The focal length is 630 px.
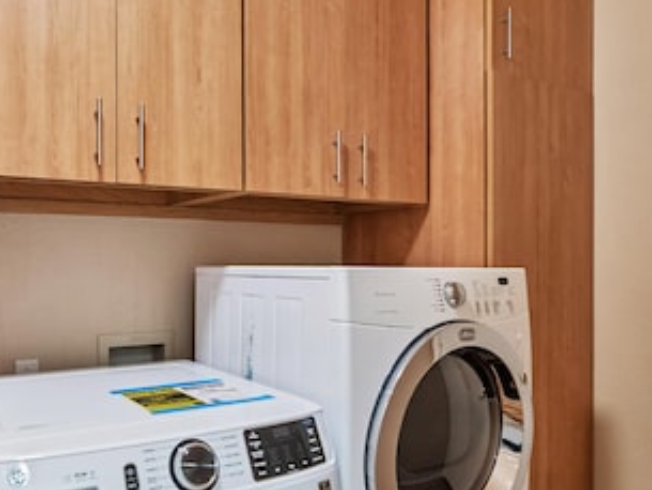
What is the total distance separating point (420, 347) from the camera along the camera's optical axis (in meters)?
1.51

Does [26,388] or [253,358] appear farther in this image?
[253,358]

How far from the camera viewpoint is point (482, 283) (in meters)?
1.71

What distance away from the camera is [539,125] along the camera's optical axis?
219cm

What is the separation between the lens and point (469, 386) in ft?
5.78

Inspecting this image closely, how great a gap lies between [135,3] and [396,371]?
1053 mm

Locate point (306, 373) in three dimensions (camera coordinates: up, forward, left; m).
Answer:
(-0.30, 1.46, 0.05)

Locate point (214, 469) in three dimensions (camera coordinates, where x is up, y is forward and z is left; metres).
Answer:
(-0.41, 1.10, 0.20)

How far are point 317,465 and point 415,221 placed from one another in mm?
1098

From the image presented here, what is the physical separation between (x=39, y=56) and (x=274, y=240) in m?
1.08

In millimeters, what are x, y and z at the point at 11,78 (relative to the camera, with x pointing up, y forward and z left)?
(364, 1289, 679)

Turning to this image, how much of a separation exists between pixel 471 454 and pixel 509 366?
254mm

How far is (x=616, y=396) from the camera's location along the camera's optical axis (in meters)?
2.32

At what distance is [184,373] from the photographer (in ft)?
5.34

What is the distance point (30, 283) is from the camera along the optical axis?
1.66m

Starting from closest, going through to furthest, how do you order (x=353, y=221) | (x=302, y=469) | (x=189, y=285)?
(x=302, y=469)
(x=189, y=285)
(x=353, y=221)

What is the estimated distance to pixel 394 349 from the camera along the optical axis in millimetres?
1462

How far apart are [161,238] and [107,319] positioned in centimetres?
31

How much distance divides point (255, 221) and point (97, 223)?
1.87ft

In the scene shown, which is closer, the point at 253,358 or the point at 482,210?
the point at 253,358

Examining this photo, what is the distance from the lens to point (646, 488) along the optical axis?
2235mm

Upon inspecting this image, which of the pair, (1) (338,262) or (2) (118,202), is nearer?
(2) (118,202)

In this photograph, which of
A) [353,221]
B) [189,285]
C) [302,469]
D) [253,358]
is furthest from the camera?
[353,221]
